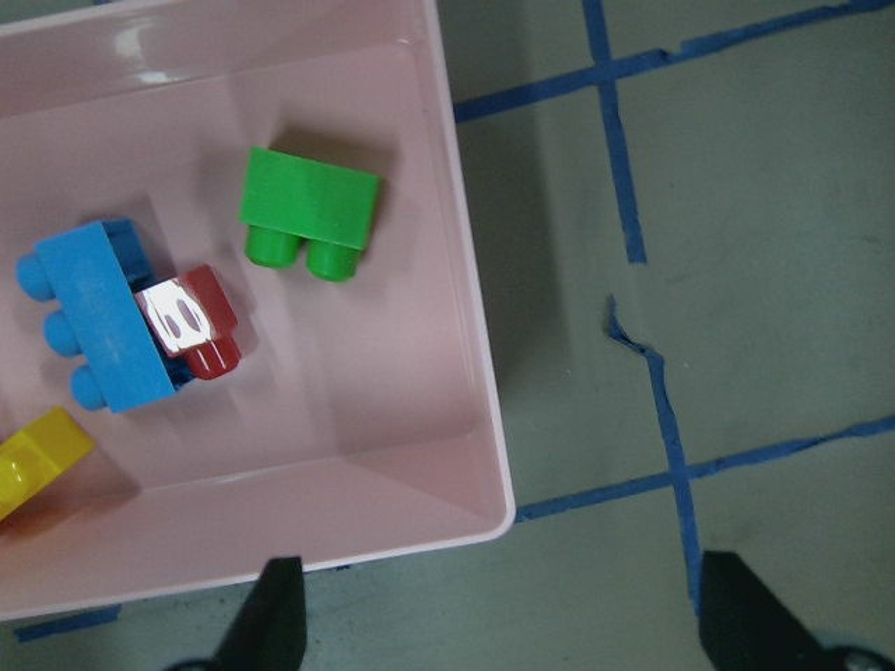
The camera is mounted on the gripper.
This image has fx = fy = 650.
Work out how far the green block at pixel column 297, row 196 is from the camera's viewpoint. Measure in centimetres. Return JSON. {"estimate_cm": 34.0}
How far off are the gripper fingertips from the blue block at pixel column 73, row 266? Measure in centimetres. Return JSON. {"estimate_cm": 29.6}
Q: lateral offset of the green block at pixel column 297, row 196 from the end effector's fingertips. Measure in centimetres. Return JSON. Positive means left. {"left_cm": 9.3}
